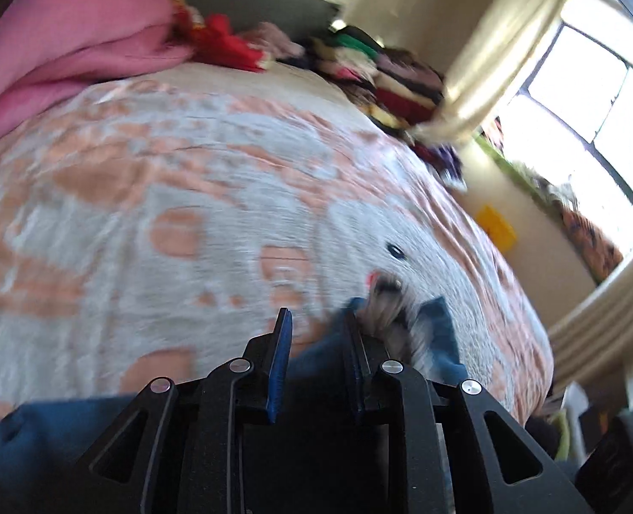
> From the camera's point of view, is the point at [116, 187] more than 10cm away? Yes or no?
yes
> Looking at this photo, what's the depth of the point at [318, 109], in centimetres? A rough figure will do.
approximately 65cm
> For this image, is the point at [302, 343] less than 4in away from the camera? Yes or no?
no
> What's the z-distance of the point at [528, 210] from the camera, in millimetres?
approximately 1244mm
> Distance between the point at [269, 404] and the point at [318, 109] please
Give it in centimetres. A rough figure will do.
approximately 74cm
